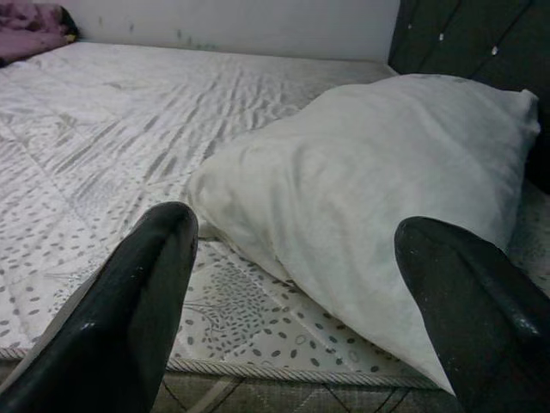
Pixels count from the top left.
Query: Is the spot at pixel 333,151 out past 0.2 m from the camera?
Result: yes
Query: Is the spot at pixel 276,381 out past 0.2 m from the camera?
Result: yes
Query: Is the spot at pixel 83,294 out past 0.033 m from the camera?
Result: yes
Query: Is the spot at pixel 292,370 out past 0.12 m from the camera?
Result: yes
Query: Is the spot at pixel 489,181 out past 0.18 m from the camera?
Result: yes
